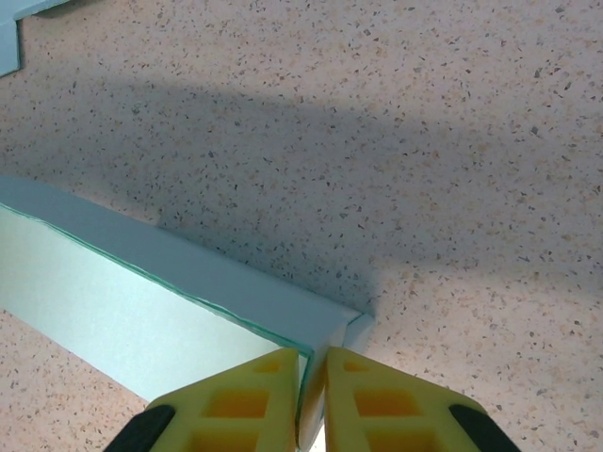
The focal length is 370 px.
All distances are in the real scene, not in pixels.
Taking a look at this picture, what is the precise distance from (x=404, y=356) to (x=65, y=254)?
16.6 centimetres

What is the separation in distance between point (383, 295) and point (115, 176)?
20.2 cm

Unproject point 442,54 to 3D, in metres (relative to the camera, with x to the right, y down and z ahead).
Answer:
(0.080, -0.101, 0.211)

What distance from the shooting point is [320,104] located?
8.92 inches

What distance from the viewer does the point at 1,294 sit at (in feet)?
0.477

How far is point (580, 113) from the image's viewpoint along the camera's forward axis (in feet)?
0.619

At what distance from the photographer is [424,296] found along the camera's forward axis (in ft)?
0.653

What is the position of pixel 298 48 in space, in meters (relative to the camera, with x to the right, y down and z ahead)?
(-0.003, -0.116, 0.235)

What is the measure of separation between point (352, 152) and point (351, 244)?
5.5cm

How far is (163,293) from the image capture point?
0.114m

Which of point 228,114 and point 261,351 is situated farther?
point 228,114

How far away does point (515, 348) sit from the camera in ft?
0.606

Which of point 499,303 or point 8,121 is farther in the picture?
point 8,121

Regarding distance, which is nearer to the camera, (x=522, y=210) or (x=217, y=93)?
(x=522, y=210)

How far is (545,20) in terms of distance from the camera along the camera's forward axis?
0.650 feet

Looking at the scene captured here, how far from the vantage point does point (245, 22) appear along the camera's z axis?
0.247 metres

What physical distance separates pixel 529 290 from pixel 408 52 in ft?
0.488

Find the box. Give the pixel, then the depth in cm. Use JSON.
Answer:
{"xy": [142, 301], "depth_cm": 11.8}
